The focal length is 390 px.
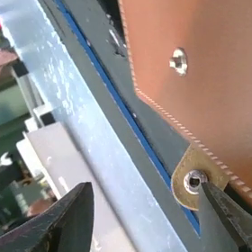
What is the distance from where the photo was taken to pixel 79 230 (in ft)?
0.388

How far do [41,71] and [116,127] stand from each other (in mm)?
294

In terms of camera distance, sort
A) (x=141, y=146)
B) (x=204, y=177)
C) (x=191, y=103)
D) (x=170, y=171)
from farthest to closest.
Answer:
(x=141, y=146) → (x=170, y=171) → (x=204, y=177) → (x=191, y=103)

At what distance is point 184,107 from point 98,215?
1.620 ft

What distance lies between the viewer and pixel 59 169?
605 mm

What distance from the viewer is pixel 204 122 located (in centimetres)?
10.6

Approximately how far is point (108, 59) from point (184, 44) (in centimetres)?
15.7

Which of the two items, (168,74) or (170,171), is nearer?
(168,74)

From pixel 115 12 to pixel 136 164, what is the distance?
13.1 cm

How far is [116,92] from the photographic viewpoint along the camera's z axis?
27.8 cm

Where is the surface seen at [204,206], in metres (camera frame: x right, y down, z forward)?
(0.026, 0.027, 0.128)

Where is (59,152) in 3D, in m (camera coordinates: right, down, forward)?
(-0.101, 0.042, 0.614)

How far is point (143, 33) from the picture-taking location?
0.466ft

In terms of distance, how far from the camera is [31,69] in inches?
27.12

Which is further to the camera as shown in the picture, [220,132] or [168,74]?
[168,74]

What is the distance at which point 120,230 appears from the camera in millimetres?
594

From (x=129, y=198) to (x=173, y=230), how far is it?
0.123 m

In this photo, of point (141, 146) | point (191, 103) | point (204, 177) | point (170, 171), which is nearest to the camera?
point (191, 103)

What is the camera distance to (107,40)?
0.812ft

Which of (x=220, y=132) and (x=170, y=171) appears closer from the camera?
(x=220, y=132)

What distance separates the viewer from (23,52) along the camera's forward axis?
685 mm

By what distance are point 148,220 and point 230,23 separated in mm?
321

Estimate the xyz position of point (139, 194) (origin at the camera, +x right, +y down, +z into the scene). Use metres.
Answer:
(0.013, 0.064, 0.366)
